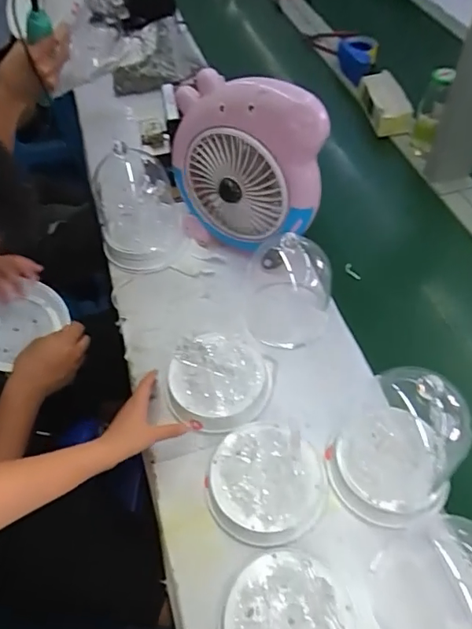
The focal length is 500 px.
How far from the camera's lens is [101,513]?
0.896m

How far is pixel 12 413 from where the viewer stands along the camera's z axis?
71.1 cm

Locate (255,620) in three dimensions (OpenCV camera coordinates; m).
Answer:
(0.020, 0.325, 0.528)

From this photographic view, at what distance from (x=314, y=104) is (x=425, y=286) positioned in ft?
2.088

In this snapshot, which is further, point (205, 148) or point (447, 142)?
point (447, 142)

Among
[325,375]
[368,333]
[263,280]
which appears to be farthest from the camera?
[368,333]

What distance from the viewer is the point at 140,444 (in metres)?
0.613

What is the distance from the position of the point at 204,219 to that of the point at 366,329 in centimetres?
60.2

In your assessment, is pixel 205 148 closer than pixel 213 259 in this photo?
Yes

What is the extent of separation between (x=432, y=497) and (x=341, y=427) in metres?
0.141

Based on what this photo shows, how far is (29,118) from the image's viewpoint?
101.2cm

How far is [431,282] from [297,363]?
541 mm

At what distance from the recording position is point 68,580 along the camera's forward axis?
0.857 metres

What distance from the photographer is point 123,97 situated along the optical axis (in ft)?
4.326

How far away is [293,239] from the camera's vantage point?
26.68 inches

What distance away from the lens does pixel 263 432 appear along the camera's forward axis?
64.8cm

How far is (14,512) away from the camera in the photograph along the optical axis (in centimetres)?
46.6

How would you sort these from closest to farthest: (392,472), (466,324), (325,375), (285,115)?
(392,472), (285,115), (325,375), (466,324)

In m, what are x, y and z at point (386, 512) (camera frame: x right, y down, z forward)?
(0.181, 0.238, 0.600)

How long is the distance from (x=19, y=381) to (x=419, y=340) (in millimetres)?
888

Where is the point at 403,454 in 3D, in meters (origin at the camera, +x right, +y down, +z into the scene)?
(0.200, 0.167, 0.596)

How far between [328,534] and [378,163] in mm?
876

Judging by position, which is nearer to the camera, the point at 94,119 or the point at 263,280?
the point at 263,280
